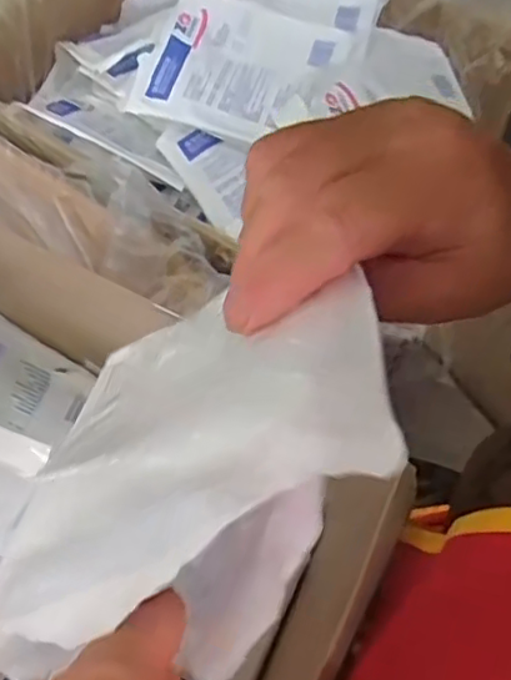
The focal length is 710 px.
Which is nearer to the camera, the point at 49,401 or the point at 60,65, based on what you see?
the point at 49,401

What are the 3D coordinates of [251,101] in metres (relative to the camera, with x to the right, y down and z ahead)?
(-0.006, -0.208, 0.639)

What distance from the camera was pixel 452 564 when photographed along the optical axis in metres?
0.260

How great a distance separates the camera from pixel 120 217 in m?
0.585

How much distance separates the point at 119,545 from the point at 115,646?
0.032 m

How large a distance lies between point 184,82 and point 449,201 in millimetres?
484

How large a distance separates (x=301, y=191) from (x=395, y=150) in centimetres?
2.9

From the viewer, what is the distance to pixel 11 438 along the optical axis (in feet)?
0.838

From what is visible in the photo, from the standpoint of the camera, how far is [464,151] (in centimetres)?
20.8

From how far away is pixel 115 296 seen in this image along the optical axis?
1.169 feet

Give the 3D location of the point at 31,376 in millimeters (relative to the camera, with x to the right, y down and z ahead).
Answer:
(-140, 23, 429)

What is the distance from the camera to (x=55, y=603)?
0.160m

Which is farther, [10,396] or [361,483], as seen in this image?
[10,396]

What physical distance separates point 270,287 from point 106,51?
65.5 cm

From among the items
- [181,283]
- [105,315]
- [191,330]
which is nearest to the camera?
[191,330]

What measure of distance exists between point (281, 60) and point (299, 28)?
3.0 centimetres

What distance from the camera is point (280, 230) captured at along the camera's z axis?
0.216 meters

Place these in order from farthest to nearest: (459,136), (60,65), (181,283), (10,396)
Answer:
(60,65)
(181,283)
(10,396)
(459,136)

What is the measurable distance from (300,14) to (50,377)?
1.335ft

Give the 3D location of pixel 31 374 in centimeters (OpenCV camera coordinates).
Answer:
(-14.0, 2.2, 42.9)

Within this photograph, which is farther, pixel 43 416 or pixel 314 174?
pixel 43 416

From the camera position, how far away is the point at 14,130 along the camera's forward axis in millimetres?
673

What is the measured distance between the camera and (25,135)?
670mm
